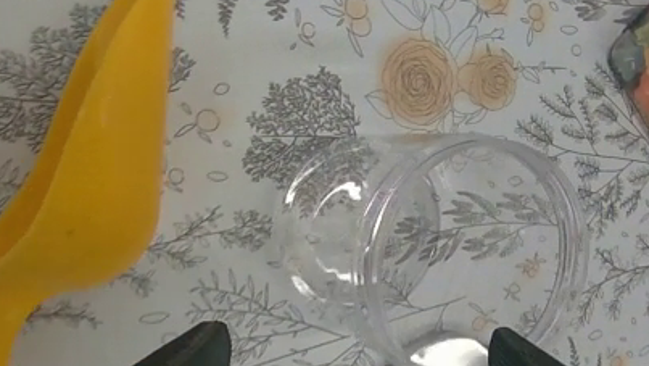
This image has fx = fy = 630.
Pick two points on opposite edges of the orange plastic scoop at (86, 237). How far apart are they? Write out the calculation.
Actual size ~ 4.7 cm
Edges: (13, 197), (131, 262)
Apparent size = sqrt((131 - 13)**2 + (262 - 197)**2) = 135 px
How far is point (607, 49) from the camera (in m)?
0.334
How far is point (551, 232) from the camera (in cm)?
33.9
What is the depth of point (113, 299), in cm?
25.0
